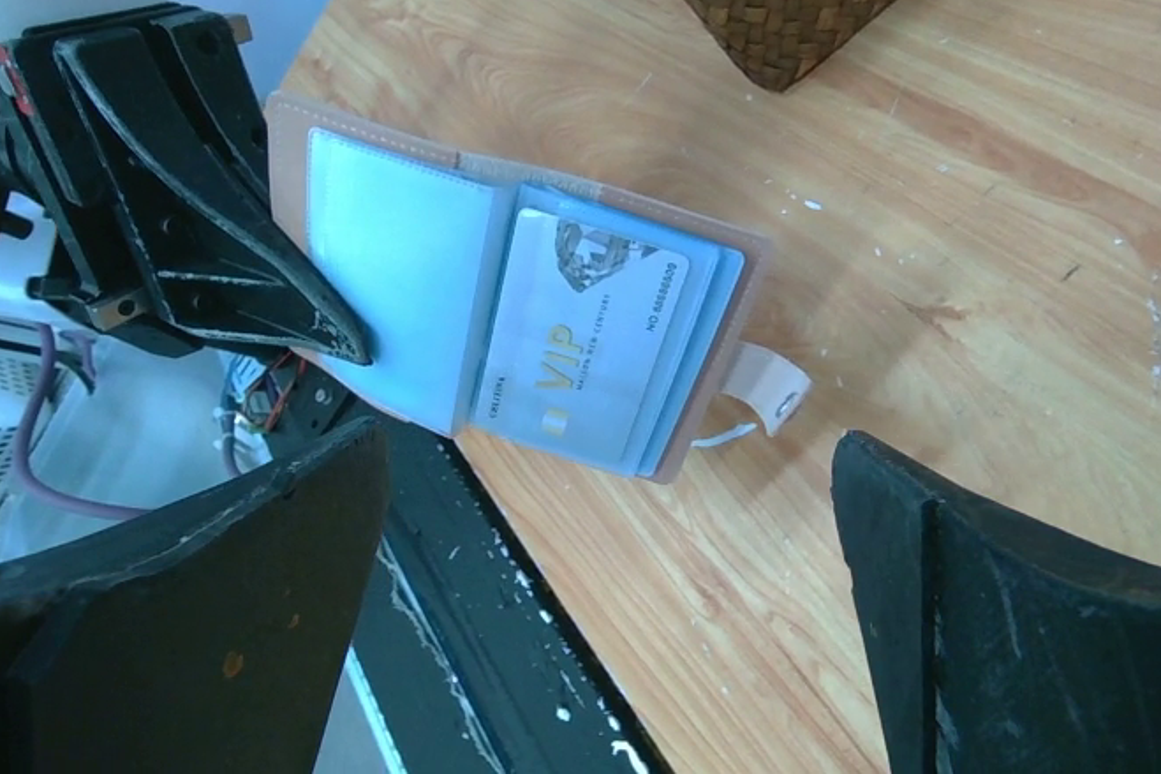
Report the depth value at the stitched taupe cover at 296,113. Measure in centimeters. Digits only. 21.5
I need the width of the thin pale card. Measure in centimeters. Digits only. 5.3
